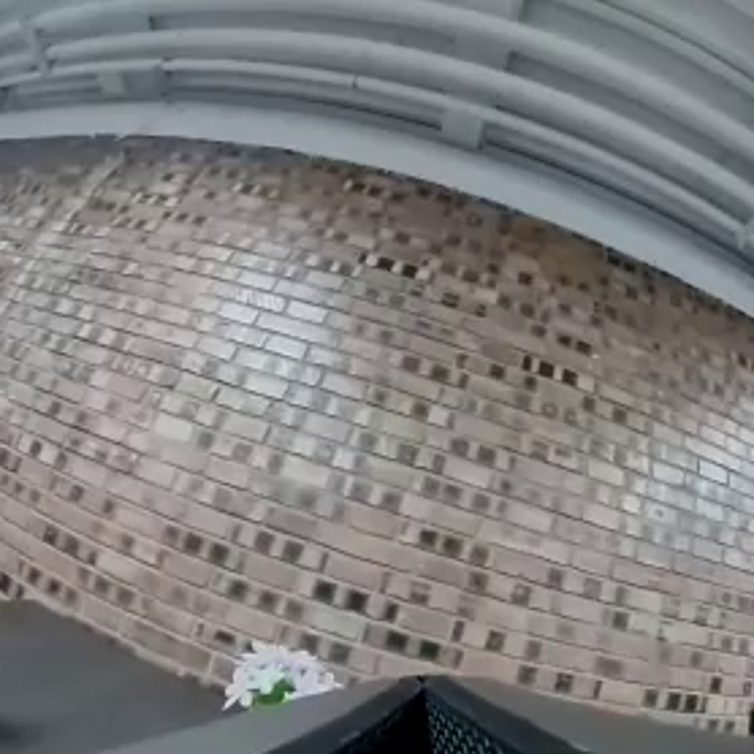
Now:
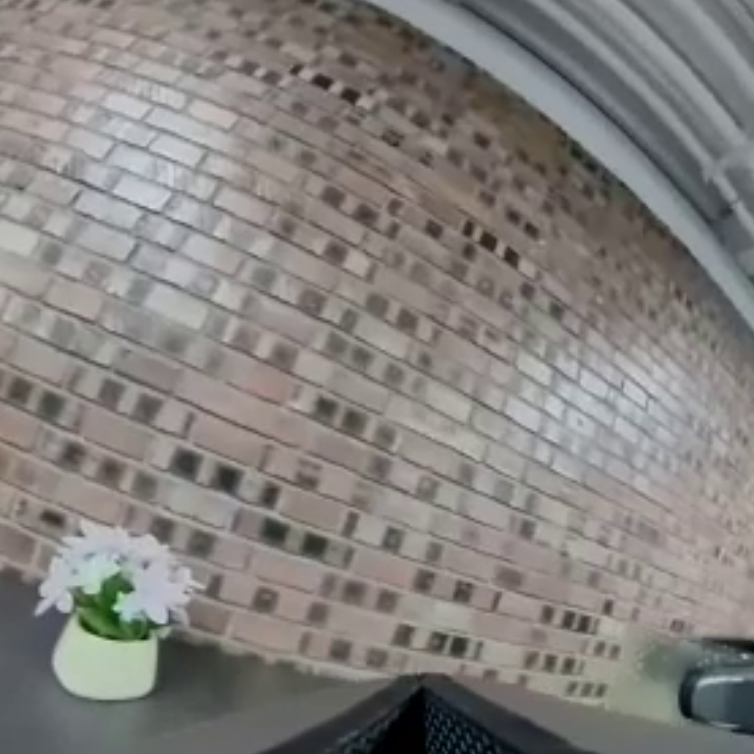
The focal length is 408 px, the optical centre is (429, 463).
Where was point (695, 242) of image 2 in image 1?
[751, 303]
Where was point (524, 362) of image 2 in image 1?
[596, 469]
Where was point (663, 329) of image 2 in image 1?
[732, 401]
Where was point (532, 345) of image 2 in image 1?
[602, 452]
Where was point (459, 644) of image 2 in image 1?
hidden
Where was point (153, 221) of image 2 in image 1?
[278, 407]
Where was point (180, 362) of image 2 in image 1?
[313, 514]
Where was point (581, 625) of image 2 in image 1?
[688, 705]
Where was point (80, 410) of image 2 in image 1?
[241, 556]
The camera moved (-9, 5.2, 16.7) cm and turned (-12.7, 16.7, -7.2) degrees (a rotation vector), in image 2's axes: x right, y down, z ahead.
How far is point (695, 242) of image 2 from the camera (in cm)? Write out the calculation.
In image 1: (751, 303)
Lens distortion: too large to triangulate
Depth by eye ≈ 132.9 cm
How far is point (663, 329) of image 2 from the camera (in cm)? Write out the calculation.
In image 1: (732, 401)
Lens distortion: too large to triangulate
Depth by eye ≈ 120.0 cm
